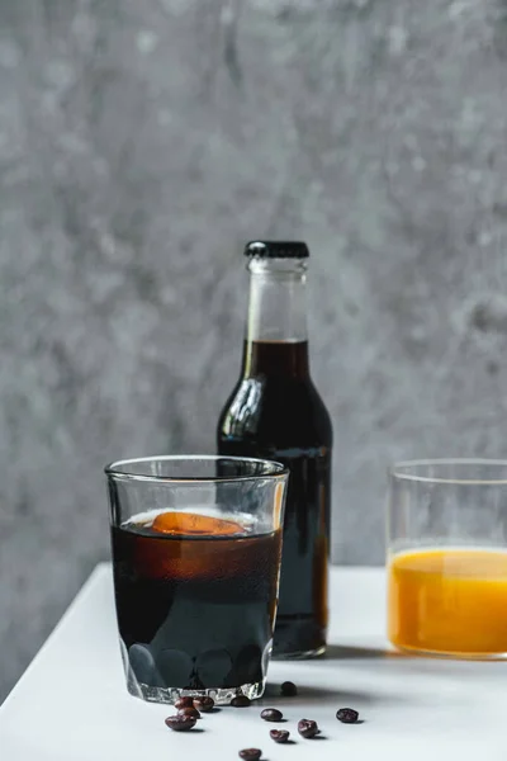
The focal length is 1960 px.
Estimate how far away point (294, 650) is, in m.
0.993
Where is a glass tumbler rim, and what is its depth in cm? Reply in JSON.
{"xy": [207, 458], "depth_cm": 96.2}
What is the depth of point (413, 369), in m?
1.241
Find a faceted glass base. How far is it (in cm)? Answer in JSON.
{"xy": [179, 693], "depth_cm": 89.8}
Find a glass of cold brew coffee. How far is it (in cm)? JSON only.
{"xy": [197, 572], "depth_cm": 89.2}
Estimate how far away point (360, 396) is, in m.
1.243
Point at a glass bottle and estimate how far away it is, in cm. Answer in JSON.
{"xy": [285, 435], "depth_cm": 98.0}
